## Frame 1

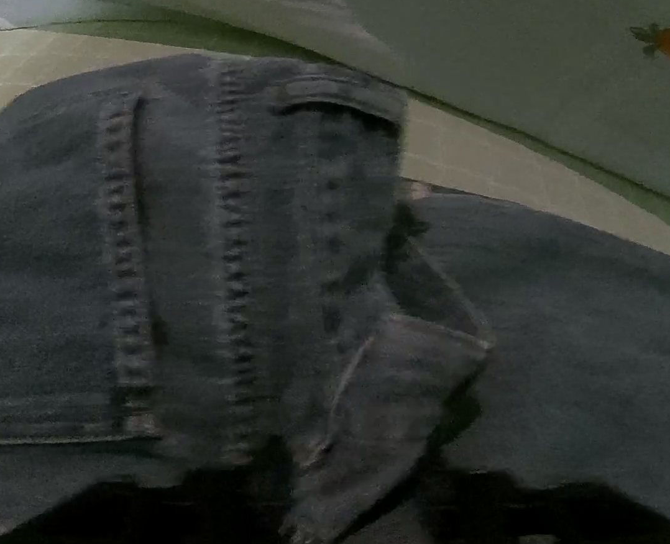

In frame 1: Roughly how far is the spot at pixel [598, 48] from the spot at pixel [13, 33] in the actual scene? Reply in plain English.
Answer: roughly 0.483 m
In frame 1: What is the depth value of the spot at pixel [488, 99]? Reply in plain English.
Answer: Close to 0.329 m.
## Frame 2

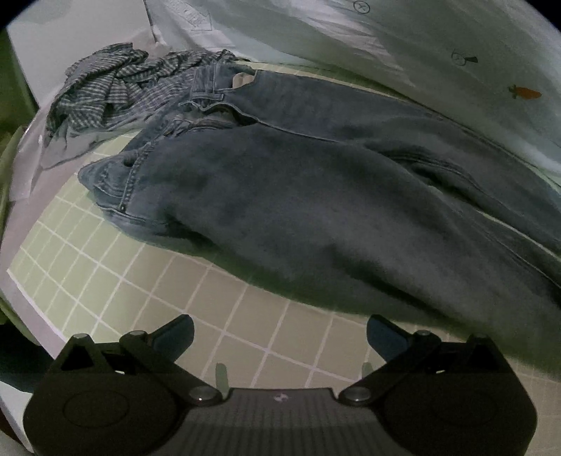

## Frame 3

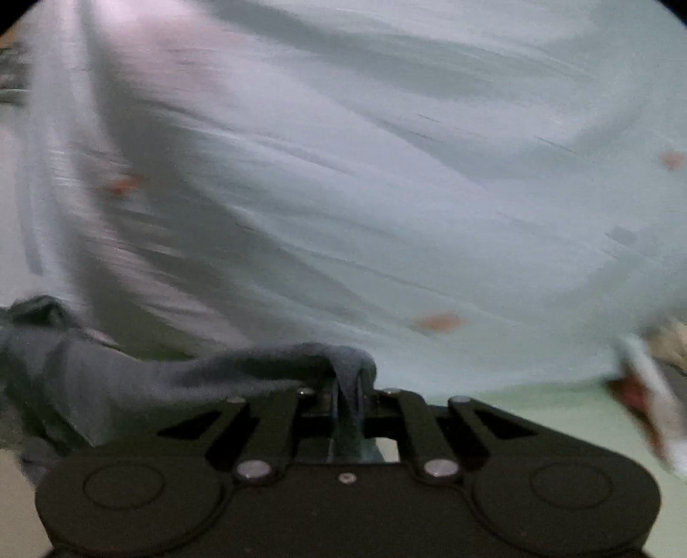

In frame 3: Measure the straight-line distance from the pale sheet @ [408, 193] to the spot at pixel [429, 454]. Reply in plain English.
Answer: Looks like 0.299 m.
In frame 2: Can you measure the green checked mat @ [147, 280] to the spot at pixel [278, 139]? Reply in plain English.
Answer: Roughly 0.199 m.
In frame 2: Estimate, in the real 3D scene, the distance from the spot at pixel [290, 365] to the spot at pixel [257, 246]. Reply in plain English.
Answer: Somewhere around 0.096 m.
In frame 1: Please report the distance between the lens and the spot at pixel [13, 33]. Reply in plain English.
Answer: That's 0.319 m.
